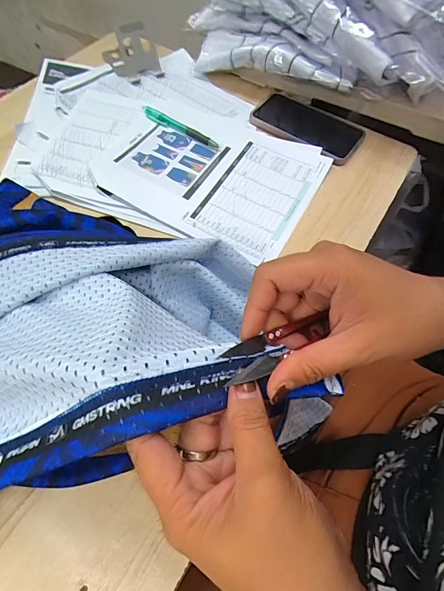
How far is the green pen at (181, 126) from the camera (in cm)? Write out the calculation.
Edges: (144, 110), (218, 147)
Actual size across the line of sight ≈ 12.5 cm
Size in pixels = sqrt((218 - 144)^2 + (147 - 110)^2) = 83 px
Focal length ≈ 330 px
Distance from the camera = focal length * actual size / size in pixels = 330 * 12.5 / 83 = 49.7 cm
